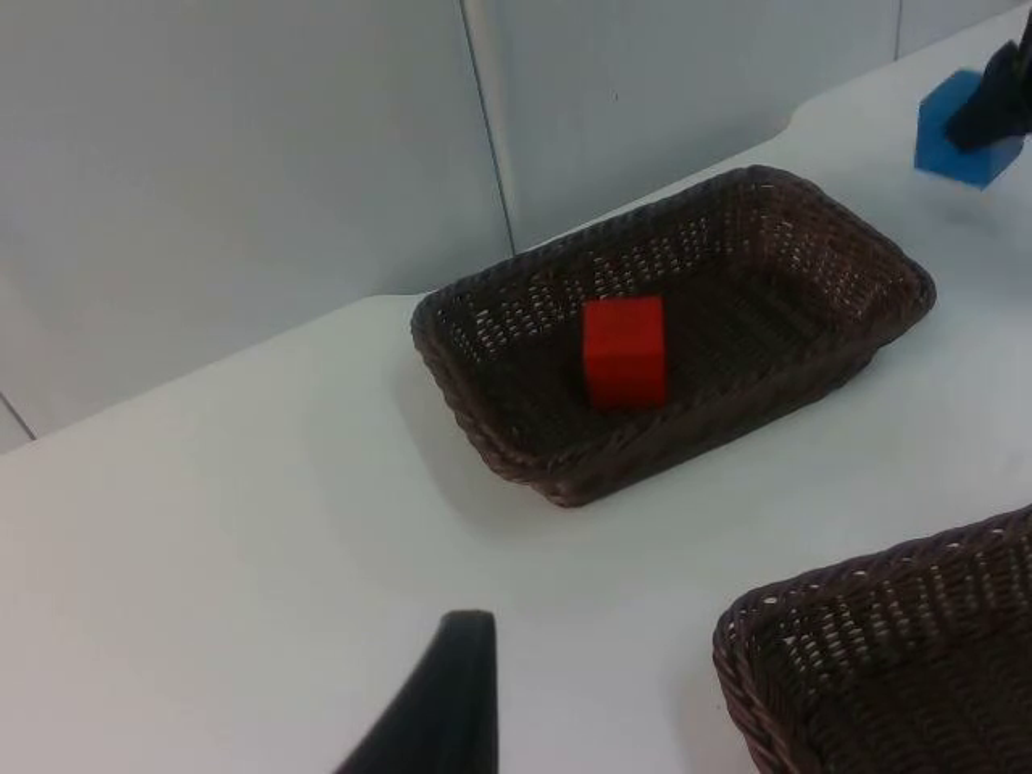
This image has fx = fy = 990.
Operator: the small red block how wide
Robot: 48 millimetres
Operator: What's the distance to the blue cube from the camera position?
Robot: 635 millimetres
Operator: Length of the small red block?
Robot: 68 millimetres
